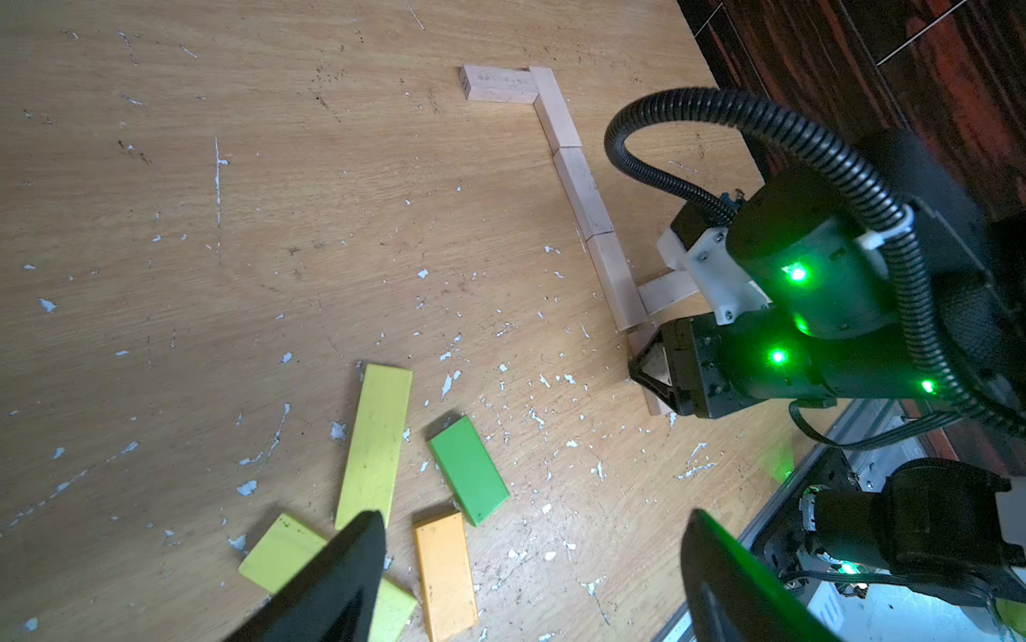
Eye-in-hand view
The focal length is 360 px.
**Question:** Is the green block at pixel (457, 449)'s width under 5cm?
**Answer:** yes

